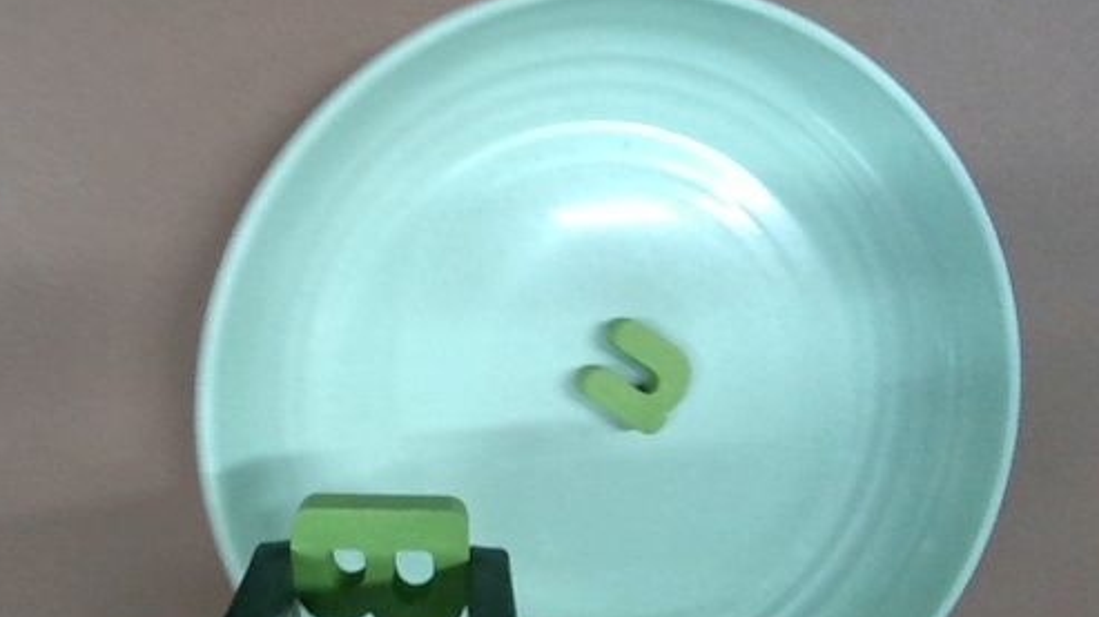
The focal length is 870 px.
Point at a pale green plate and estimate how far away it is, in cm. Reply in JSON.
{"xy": [574, 157], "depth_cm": 21.6}
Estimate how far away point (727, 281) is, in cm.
22.4
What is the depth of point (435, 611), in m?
0.150
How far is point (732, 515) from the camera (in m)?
0.229
